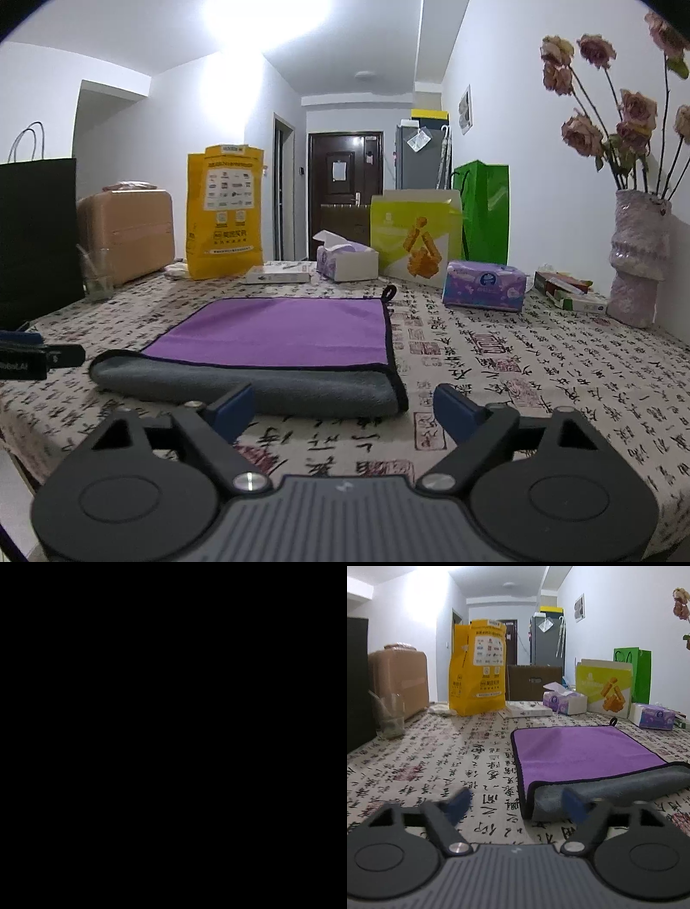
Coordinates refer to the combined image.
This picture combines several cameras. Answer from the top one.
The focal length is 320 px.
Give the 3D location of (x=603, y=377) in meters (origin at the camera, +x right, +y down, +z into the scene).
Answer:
(0.274, 0.071, 0.256)

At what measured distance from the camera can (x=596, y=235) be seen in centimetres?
65.2

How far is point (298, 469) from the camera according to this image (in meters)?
0.177

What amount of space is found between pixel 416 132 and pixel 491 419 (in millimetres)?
3340

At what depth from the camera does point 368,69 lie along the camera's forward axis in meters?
3.061

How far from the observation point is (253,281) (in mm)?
627

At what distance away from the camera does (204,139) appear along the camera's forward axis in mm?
2606

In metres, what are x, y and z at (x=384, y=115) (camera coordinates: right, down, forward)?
(0.561, -2.949, 4.178)

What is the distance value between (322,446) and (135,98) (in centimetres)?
412.9

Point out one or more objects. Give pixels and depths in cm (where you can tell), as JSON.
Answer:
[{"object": "patterned tablecloth", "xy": [539, 372], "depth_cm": 28.4}, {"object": "flower vase", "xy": [638, 259]}, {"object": "yellow bag", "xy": [224, 211], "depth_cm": 64.0}]

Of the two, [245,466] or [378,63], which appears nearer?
[245,466]

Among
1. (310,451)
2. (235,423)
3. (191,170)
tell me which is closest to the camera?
(235,423)

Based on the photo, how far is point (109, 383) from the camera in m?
0.228

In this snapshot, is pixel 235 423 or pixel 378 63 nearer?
pixel 235 423

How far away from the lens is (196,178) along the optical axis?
629 mm

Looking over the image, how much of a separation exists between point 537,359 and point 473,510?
0.326 meters

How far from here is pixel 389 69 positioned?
302.9 centimetres

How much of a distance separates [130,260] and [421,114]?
3197 millimetres
